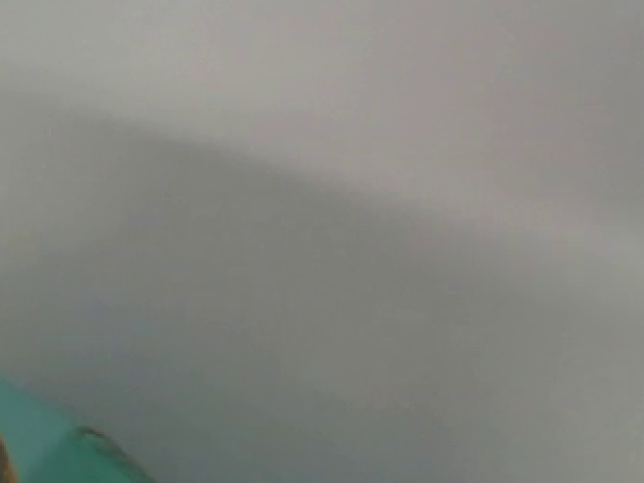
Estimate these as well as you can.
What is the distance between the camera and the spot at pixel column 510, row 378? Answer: 26.3 cm
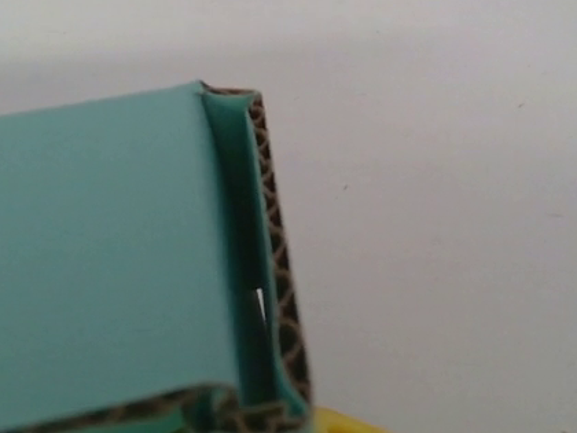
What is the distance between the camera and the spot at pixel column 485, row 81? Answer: 16.2 cm
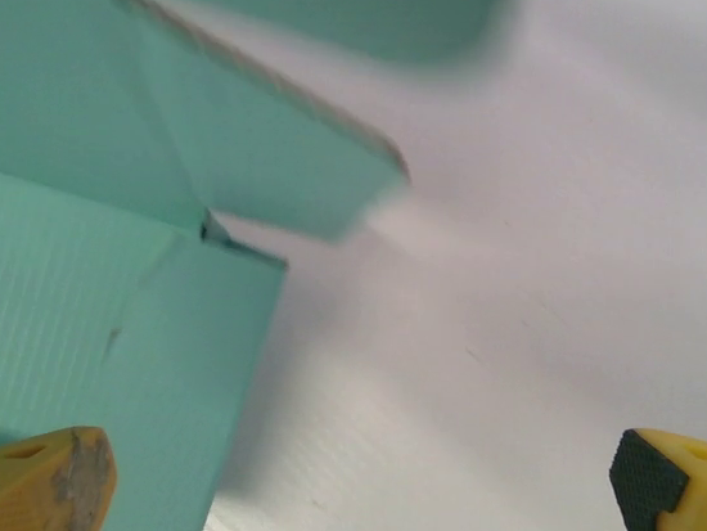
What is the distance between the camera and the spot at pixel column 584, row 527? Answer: 17.3 cm
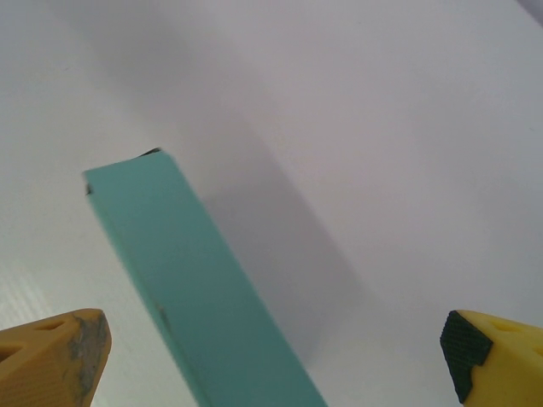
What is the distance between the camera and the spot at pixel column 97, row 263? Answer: 24.5 cm
